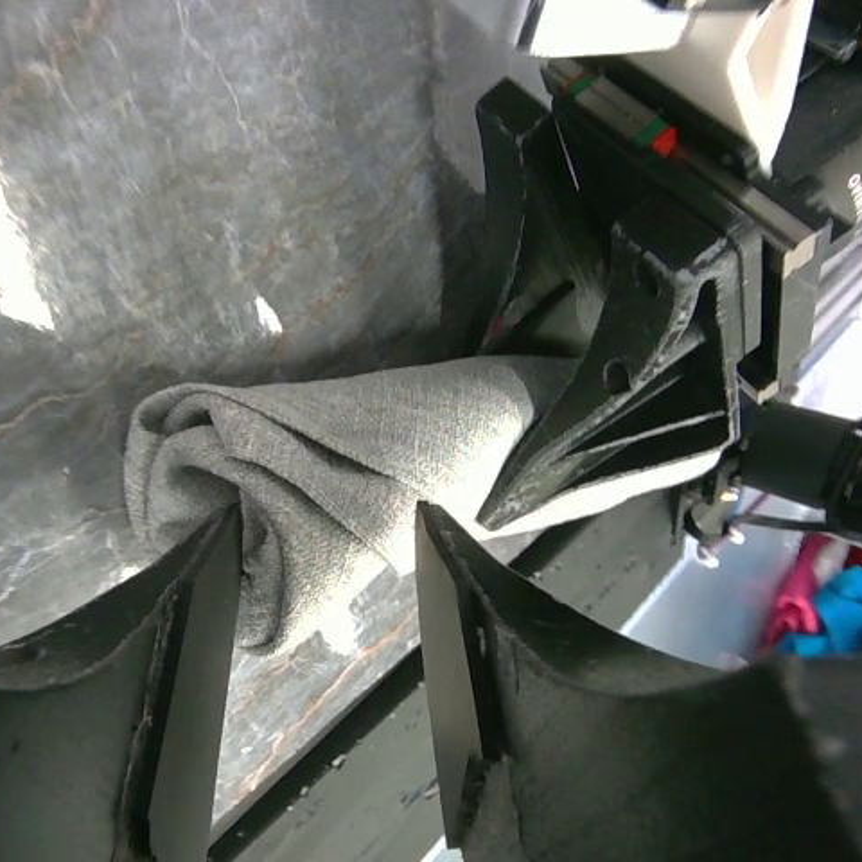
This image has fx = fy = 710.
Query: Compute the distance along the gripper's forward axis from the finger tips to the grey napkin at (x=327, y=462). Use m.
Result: approximately 0.016 m
